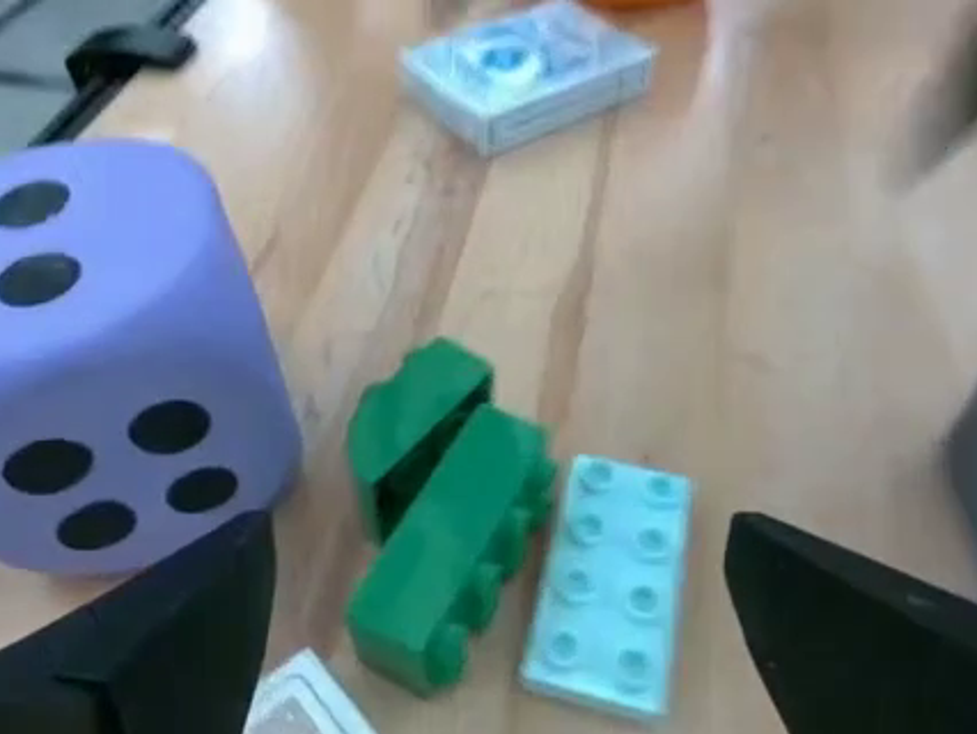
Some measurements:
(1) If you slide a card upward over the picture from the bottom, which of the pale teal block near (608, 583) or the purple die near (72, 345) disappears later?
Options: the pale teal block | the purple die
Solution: the purple die
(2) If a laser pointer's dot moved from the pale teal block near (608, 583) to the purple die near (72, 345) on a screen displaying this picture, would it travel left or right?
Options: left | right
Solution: left
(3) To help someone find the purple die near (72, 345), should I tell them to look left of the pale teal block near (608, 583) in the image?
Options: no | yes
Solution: yes
